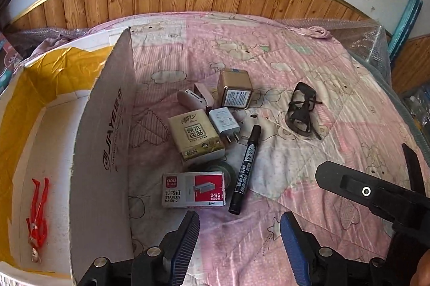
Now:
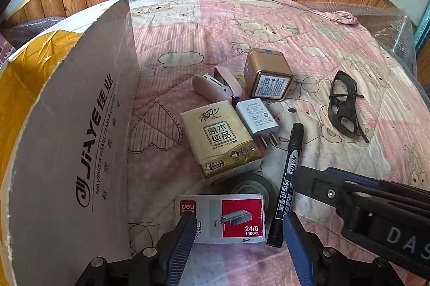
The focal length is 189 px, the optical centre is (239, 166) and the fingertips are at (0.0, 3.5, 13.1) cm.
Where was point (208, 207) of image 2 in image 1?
[185, 180]
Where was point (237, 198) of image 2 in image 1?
[205, 174]
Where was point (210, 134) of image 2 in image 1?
[188, 132]
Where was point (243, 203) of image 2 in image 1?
[210, 177]
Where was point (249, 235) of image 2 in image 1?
[213, 200]
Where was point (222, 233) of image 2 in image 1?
[194, 198]
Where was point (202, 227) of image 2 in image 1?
[181, 194]
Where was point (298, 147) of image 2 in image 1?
[254, 142]
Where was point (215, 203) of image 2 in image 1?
[190, 178]
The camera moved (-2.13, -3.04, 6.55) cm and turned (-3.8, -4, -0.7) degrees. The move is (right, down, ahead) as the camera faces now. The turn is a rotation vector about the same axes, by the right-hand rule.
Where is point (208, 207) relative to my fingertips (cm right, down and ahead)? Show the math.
Match in image 1: (185, 180)
Lens distortion: small
With the camera's turn undone = (185, 180) rotated by (3.8, 4, 0.7) degrees = (199, 167)
Shift in y = 167 - 207 = -40 px
Pixels from centre = 167 - 166 = 1 px
Depth = (focal length * move down - pixels from centre * move ahead) / shift = (189 * (-3.04) - 1 * 6.55) / (-40) = (-574.56 - 6.55) / (-40) = -581.11 / (-40) = 14.5 cm
Right of the camera = (x - centre x) * depth / focal length = (208 - 239) * 14.5 / 189 = -2.4 cm
Down from the camera = (y - centre y) * depth / focal length = (207 - 166) * 14.5 / 189 = 3.1 cm
Offset = (right, down, depth) - fingertips = (-2.4, 3.1, 14.5) - (0.0, 3.5, 13.1) = (-2.4, -0.4, 1.4) cm
Would the fingertips close on that exact spot? no
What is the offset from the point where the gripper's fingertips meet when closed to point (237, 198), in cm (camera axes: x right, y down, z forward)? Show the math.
Match in image 1: (205, 174)
Lens distortion: small
With the camera's turn undone = (205, 174) rotated by (3.8, 4, 0.7) degrees = (218, 161)
Shift in y = 161 - 198 = -37 px
Pixels from centre = 161 - 166 = -5 px
Depth = (focal length * move down - pixels from centre * move ahead) / shift = (189 * (-3.04) - (-5) * 6.55) / (-37) = (-574.56 - (-32.75)) / (-37) = -541.81 / (-37) = 14.6 cm
Right of the camera = (x - centre x) * depth / focal length = (237 - 239) * 14.6 / 189 = -0.2 cm
Down from the camera = (y - centre y) * depth / focal length = (198 - 166) * 14.6 / 189 = 2.5 cm
Offset = (right, down, depth) - fingertips = (-0.2, 2.5, 14.6) - (0.0, 3.5, 13.1) = (-0.2, -1.0, 1.5) cm
Would the fingertips close on that exact spot? no
